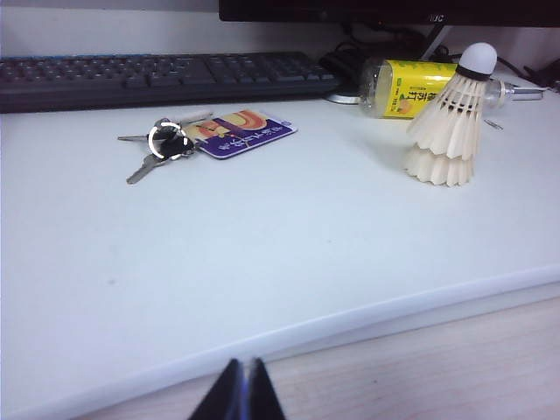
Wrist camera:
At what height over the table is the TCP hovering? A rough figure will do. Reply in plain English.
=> The fingertips are 90 millimetres off the table.
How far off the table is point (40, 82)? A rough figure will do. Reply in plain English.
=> Point (40, 82) is 25 millimetres above the table.
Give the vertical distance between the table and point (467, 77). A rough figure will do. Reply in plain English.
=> Point (467, 77) is 89 millimetres above the table.
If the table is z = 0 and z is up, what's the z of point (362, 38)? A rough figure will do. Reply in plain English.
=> Relative to the table, the height of point (362, 38) is 44 millimetres.
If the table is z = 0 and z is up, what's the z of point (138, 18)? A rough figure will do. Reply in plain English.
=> Point (138, 18) is 59 millimetres above the table.
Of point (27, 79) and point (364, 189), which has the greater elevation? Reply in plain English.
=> The one that's higher is point (27, 79).
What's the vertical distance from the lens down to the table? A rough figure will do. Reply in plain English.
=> The lens's height over the table is 177 millimetres.
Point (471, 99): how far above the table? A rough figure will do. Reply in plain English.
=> Relative to the table, the height of point (471, 99) is 74 millimetres.
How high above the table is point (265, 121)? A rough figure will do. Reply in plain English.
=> Point (265, 121) is 0 millimetres above the table.
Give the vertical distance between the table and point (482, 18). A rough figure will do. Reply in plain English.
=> Point (482, 18) is 92 millimetres above the table.
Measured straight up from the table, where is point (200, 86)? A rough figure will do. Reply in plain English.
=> Relative to the table, the height of point (200, 86) is 21 millimetres.
